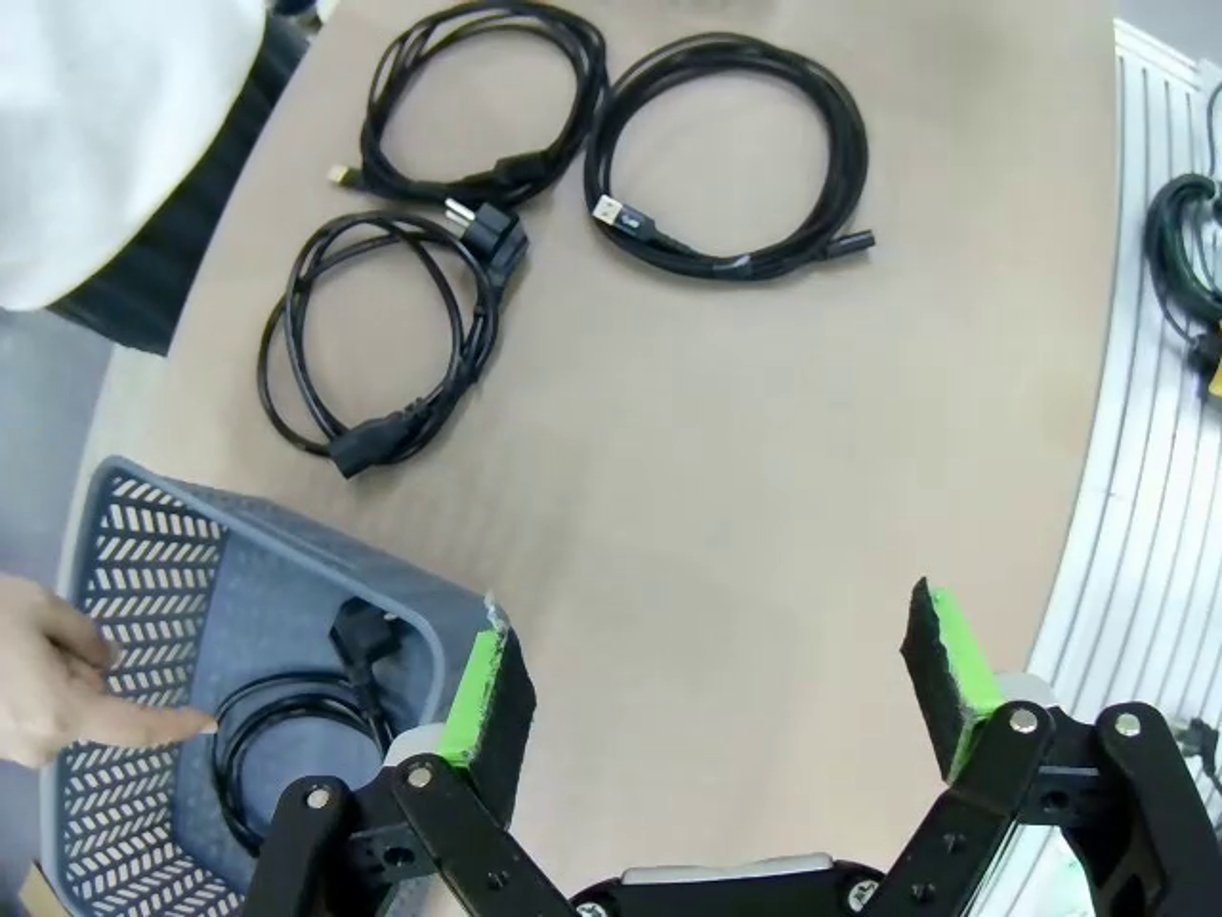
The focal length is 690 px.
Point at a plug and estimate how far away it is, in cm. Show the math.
Position in the image: (493, 234)
Edges: (469, 249), (517, 217)
Size in pixels = sqrt((517 - 469)^2 + (249 - 217)^2) = 58 px
Real size: about 3.2 cm
Distance = focal length * real size / size in pixels = 690 * 3.2 / 58 = 38.1 cm
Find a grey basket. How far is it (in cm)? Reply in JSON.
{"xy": [218, 587], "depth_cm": 40.1}
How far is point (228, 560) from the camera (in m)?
0.401
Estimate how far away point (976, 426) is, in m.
0.349
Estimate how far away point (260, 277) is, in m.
0.423
